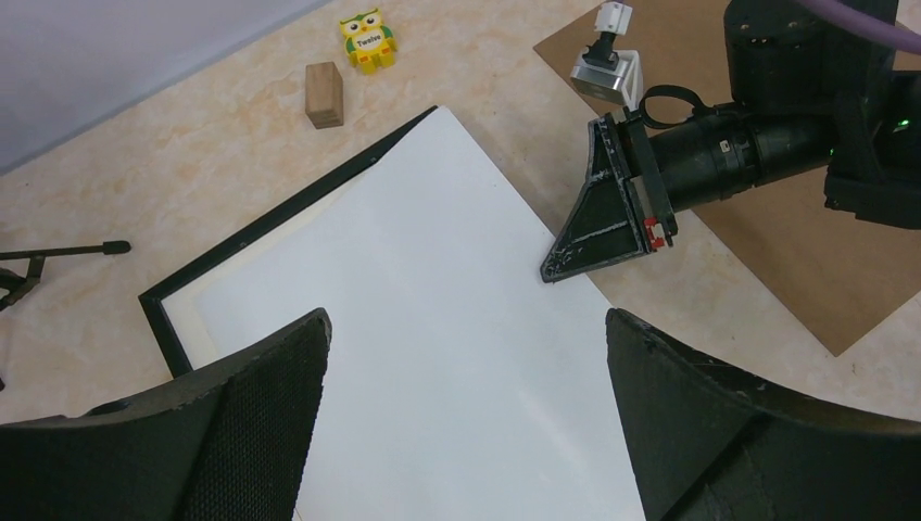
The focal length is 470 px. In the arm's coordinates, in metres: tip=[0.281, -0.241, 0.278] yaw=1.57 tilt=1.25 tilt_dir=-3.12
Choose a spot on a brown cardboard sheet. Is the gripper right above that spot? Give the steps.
Brown cardboard sheet: pixel (835, 263)
Where the gripper would land: (495, 399)
Offset right in the picture ≈ 0.295 m
Offset up in the picture ≈ 0.108 m
Picture right, in the arm's axes = (cos(yaw), sin(yaw)) = (cos(1.57), sin(1.57)) = (0.001, 1.000)
Picture up, in the arm's axes = (-sin(yaw), cos(yaw)) = (-1.000, 0.001)
Move = offset right * picture right + offset up * picture up = 0.295 * (0.001, 1.000) + 0.108 * (-1.000, 0.001) = (-0.108, 0.295) m
Target = tip + move = (0.281, -0.241) + (-0.108, 0.295) = (0.173, 0.054) m
Distance to move = sqrt((-0.108)^2 + 0.295^2) = 0.314 m
Lined up (within 0.02 m)? 0.314 >= 0.02, so no
